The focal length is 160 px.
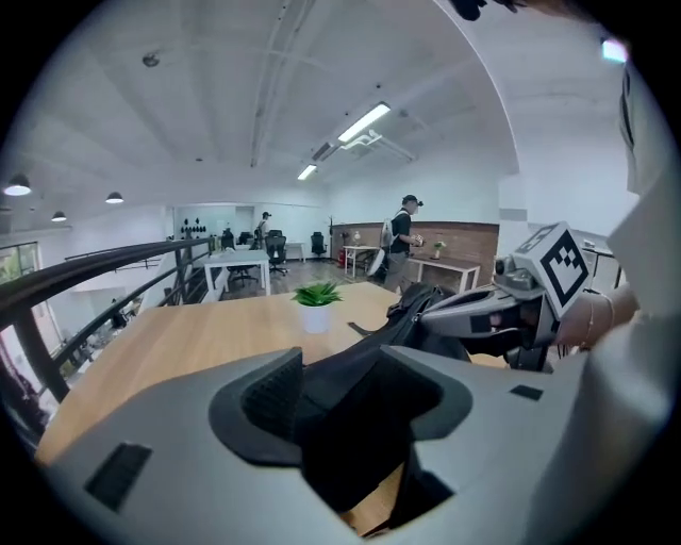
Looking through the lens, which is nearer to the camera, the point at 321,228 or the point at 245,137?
the point at 245,137

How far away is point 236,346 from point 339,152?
452.8cm

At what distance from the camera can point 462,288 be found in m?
1.87

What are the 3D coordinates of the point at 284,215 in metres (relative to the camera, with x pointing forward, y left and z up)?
(5.452, 2.036, 1.984)

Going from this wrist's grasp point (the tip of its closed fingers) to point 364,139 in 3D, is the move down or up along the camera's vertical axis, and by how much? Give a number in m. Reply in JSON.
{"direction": "up", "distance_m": 2.345}

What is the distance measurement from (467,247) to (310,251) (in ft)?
16.65

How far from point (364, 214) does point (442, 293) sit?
4.36 meters

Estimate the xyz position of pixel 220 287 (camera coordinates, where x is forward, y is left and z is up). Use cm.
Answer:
(241.0, 209.4, -30.6)

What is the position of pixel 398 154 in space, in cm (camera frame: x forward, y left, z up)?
(269.7, -114.3, 230.7)

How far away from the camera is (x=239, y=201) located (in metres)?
4.68

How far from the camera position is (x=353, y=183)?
14.844 feet

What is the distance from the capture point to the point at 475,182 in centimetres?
199.3

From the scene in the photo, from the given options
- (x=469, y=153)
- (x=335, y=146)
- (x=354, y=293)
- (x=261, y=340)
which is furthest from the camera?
(x=335, y=146)

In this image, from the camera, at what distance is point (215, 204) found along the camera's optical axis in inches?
177.70

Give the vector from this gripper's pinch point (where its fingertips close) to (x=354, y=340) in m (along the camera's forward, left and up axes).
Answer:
(0.322, -0.031, -0.144)

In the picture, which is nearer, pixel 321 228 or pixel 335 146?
pixel 335 146

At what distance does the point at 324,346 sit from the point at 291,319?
179 millimetres

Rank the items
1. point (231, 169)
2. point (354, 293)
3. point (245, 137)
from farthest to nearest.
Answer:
point (231, 169) > point (245, 137) > point (354, 293)

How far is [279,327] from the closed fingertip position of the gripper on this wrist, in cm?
43.6

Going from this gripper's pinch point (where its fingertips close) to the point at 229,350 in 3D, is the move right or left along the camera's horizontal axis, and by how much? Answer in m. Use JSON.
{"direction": "left", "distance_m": 0.297}

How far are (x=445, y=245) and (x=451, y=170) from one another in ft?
4.53

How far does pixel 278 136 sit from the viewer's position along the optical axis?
10.187 ft

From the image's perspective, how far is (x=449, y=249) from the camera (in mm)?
2593

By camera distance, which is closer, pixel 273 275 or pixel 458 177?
pixel 458 177

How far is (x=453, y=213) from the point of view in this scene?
2.42 metres

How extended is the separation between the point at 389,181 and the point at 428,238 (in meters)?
1.69

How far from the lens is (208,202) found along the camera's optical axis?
4.21 meters
